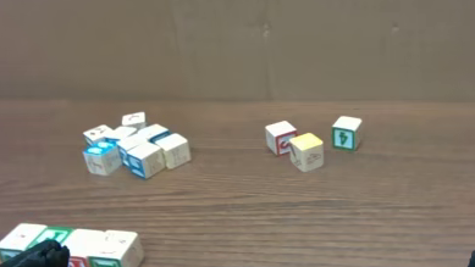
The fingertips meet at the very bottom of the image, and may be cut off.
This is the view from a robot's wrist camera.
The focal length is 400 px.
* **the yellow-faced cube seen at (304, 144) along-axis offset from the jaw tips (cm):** 32.9
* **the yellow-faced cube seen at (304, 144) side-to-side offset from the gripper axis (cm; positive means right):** 2.7
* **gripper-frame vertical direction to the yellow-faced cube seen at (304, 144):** down
